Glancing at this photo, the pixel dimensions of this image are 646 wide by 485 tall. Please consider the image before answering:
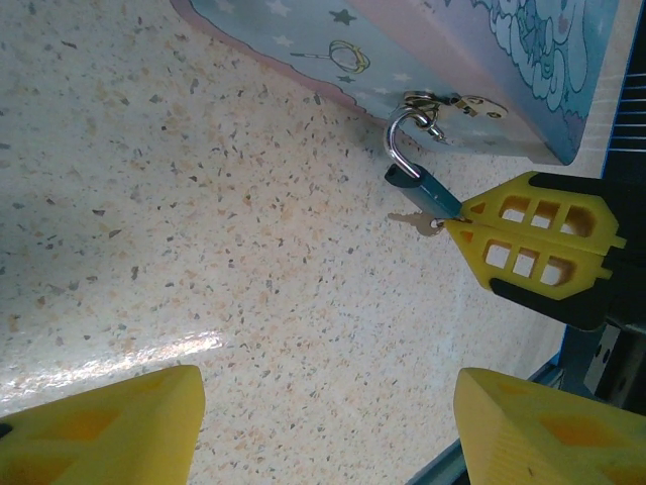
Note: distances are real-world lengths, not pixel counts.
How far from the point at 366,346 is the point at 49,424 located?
0.178 m

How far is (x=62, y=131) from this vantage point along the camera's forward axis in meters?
0.103

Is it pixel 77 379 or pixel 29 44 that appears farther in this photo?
pixel 77 379

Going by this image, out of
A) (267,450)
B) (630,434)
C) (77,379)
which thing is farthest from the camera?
(267,450)

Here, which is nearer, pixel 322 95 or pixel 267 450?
pixel 322 95

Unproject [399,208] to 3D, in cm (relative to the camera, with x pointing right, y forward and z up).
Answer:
(4.3, 22.0, 1.9)

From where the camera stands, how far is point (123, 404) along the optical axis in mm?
71

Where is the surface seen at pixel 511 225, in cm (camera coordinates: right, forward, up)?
(7.4, 15.3, 0.6)

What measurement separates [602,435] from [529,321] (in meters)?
0.441

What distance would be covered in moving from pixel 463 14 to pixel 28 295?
13.4 centimetres

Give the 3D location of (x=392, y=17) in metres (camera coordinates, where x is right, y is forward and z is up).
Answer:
(0.016, 0.093, 0.053)

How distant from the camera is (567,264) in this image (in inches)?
5.51

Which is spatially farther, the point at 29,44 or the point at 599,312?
the point at 599,312

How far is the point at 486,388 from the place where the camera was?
77 mm

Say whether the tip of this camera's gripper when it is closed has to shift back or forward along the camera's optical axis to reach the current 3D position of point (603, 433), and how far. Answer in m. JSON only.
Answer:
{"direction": "back", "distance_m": 0.028}

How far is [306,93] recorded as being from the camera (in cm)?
15.7

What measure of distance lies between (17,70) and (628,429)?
14.6 centimetres

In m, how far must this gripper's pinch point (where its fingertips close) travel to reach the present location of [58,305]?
0.080

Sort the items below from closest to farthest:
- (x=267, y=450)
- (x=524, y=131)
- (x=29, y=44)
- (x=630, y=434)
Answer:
(x=630, y=434) → (x=29, y=44) → (x=524, y=131) → (x=267, y=450)

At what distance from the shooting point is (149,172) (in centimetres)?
12.1

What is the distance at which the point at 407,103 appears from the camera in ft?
0.464

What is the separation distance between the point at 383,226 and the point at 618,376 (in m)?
0.119

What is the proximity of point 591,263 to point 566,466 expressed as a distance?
0.100m

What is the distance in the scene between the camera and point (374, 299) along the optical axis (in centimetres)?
22.1

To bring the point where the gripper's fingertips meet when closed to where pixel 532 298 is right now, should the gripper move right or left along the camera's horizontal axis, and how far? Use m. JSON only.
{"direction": "right", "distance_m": 0.075}

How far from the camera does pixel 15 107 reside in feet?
0.312

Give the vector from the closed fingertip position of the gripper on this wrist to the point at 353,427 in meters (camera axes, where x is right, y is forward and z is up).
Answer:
(0.017, 0.140, -0.076)
